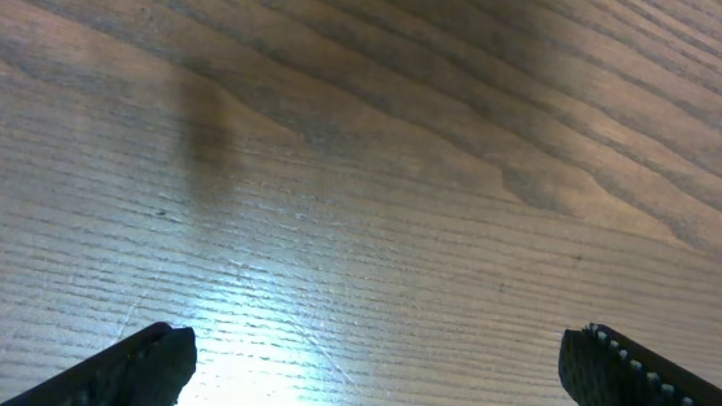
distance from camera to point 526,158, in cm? 16.7 cm.
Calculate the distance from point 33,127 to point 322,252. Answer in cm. 9.9 cm.
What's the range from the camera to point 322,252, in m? 0.157 m.
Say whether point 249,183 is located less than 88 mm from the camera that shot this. Nope.
